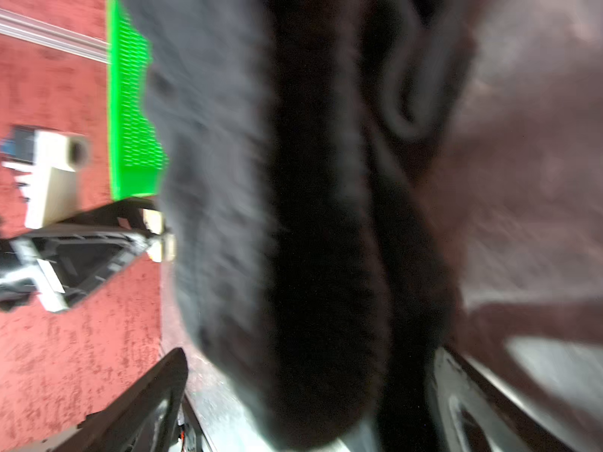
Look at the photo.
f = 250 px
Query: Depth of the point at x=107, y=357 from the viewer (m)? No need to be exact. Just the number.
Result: 0.67
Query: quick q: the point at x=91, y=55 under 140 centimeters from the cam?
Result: yep
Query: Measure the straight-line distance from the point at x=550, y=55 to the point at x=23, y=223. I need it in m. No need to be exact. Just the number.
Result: 0.87
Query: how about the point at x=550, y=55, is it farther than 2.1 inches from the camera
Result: yep
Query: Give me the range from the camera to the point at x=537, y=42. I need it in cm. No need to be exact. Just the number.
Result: 8
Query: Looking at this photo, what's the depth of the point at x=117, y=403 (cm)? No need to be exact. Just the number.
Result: 7
